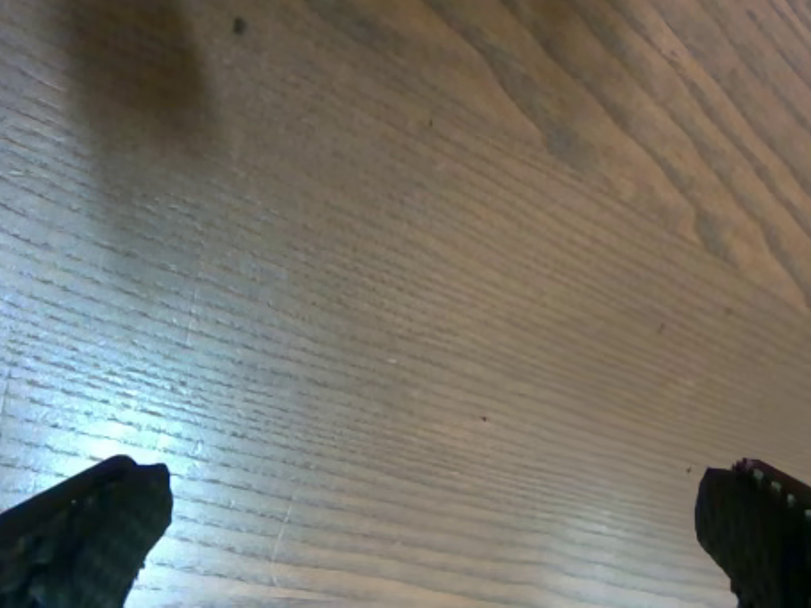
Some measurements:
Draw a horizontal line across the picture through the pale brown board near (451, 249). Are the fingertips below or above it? below
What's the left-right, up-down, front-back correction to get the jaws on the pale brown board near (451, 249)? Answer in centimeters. right: 0.5, up: 0.1, forward: 10.2
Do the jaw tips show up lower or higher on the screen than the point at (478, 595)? higher
